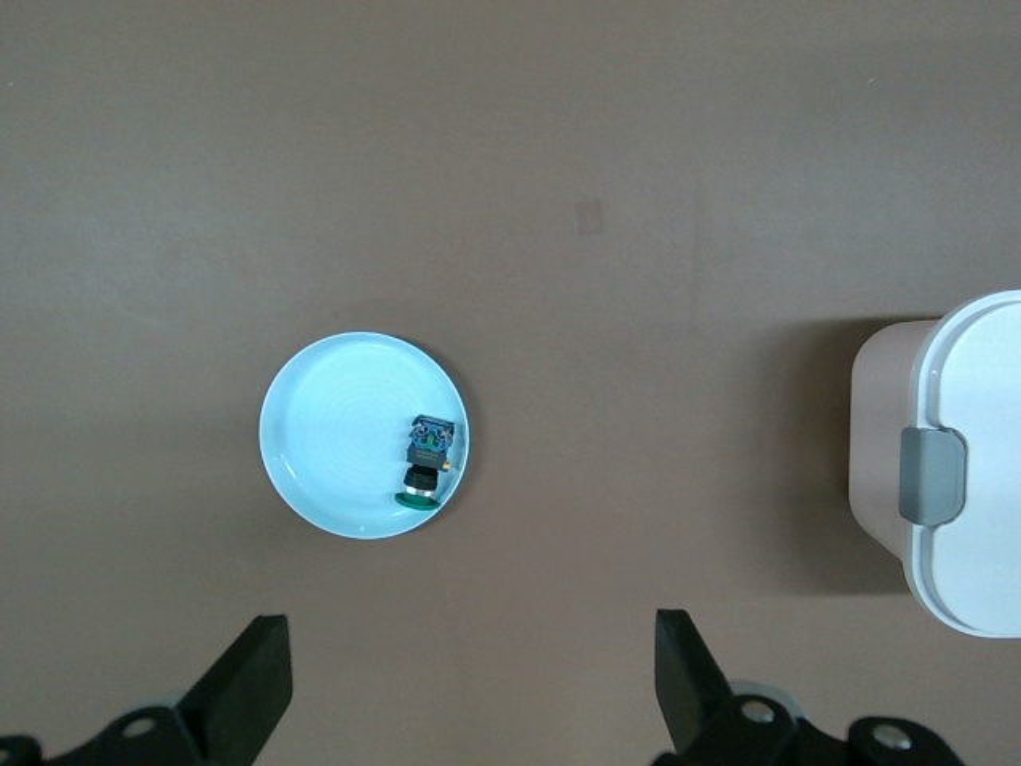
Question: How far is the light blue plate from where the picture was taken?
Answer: Its depth is about 21.8 in.

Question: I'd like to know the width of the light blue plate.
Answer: Somewhere near 7.2 in.

